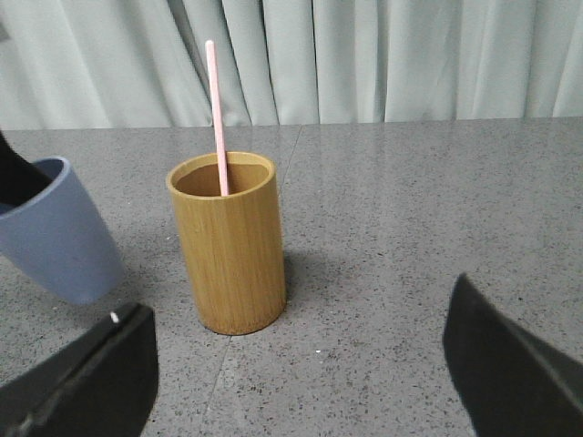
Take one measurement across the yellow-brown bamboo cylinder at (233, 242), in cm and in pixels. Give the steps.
Actual size ≈ 7.6 cm
Edge pixels: (183, 252), (280, 233)
Apparent size = sqrt((280 - 183)^2 + (252 - 233)^2) = 99 px
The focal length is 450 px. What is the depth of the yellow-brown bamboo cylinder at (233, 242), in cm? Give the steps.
Depth = focal length * actual size / apparent size = 450 * 7.6 / 99 = 34.5 cm
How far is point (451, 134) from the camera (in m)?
0.69
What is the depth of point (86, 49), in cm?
75.3
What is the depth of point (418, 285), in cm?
40.4
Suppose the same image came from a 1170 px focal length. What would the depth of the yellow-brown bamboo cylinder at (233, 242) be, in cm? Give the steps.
Depth = focal length * actual size / apparent size = 1170 * 7.6 / 99 = 89.8 cm
